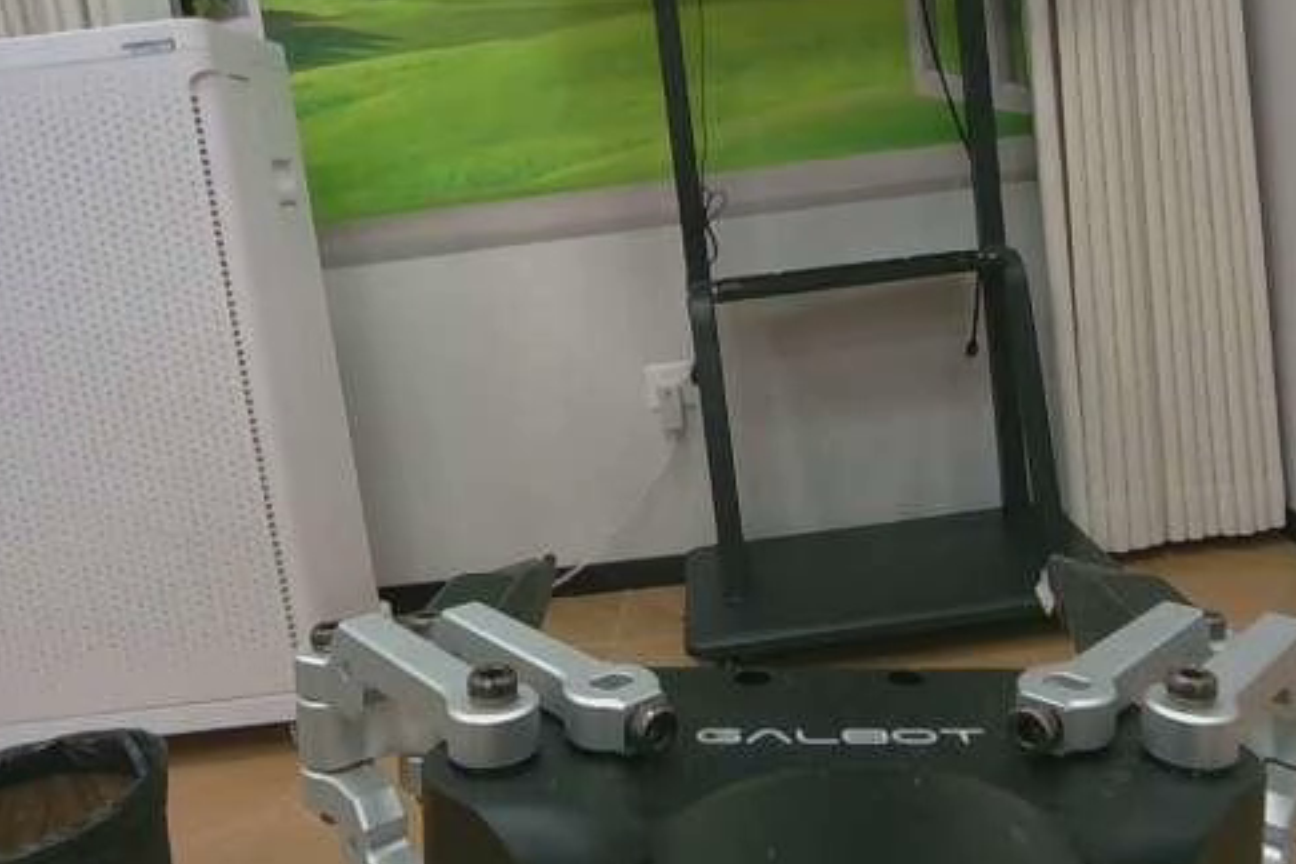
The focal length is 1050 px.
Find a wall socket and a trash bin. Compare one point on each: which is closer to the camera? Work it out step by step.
Wall socket: pixel (668, 382), depth ~ 198.6 cm
Trash bin: pixel (38, 849), depth ~ 89.9 cm
Comparison: 89.9 < 198.6
Closer to the camera: trash bin
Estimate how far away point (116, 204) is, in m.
1.428
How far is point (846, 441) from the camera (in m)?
2.014
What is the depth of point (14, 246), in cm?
143.5
